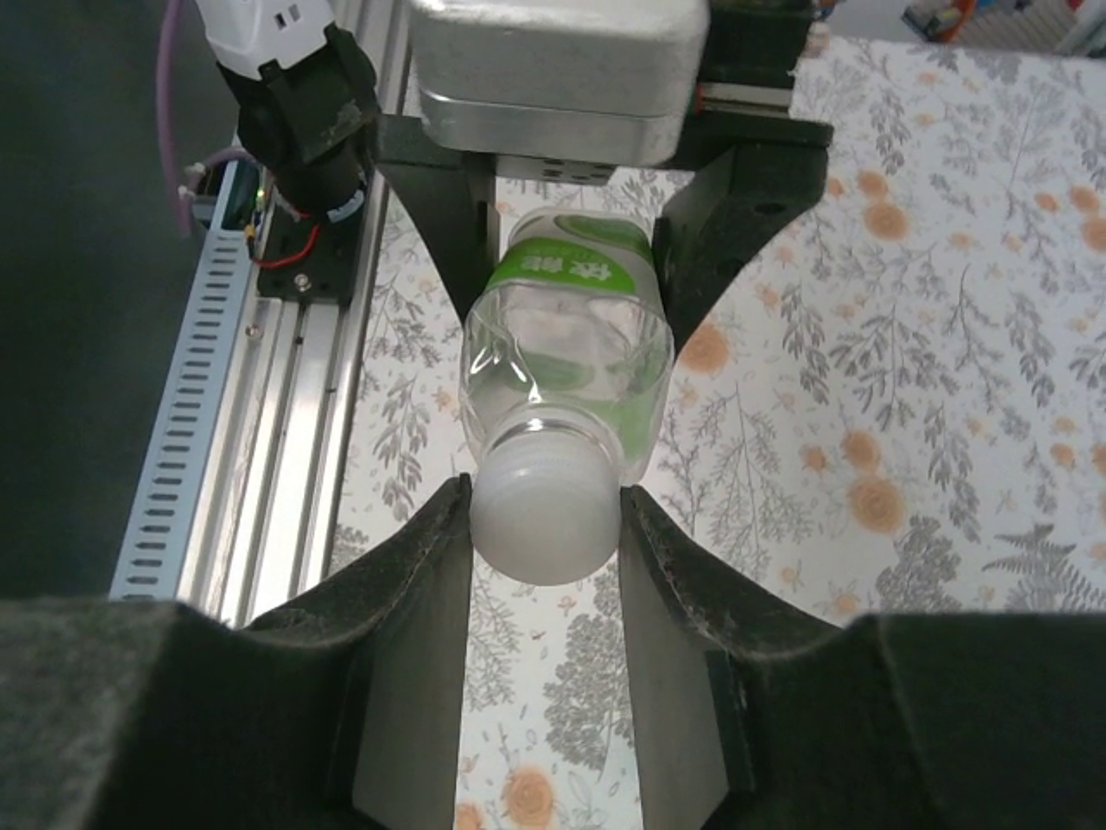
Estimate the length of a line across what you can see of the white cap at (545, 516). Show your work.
Actual size ≈ 3.4 cm
Endpoints: (545, 427), (545, 585)
Size in the image = 585 - 427 = 158 px
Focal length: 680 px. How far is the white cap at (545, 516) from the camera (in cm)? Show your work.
Depth = focal length · actual size / size in the image = 680 · 3.4 / 158 = 14.6 cm
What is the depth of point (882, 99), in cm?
65.2
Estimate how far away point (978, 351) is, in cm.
54.8
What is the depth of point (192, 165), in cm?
55.7
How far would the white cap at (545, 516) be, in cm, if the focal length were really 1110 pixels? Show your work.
Depth = focal length · actual size / size in the image = 1110 · 3.4 / 158 = 23.9 cm
